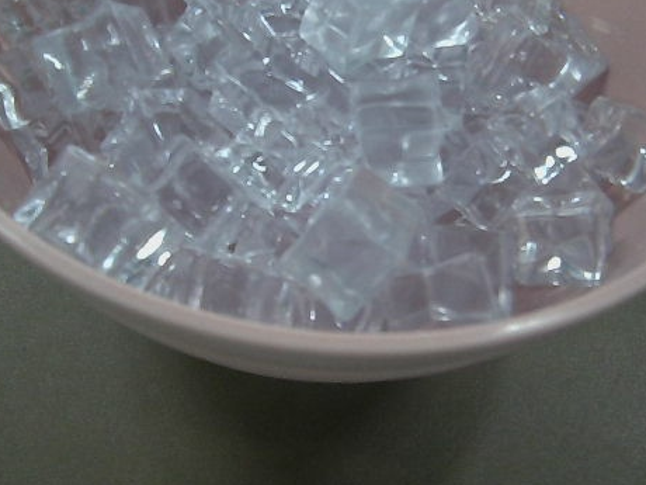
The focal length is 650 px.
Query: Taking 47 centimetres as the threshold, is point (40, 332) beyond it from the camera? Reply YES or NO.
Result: NO
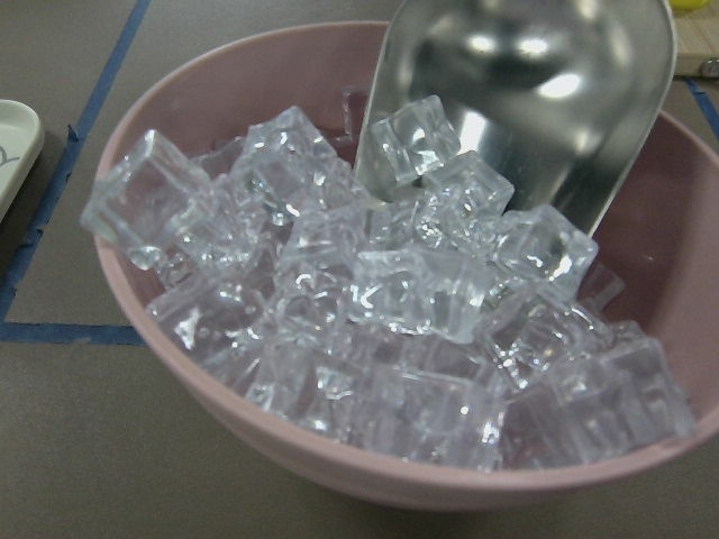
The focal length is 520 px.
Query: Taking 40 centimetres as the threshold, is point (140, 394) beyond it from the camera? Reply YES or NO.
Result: NO
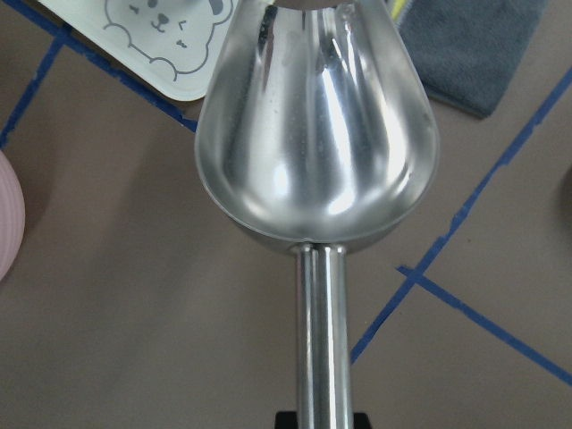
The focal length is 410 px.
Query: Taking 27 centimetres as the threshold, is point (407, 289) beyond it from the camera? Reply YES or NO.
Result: YES
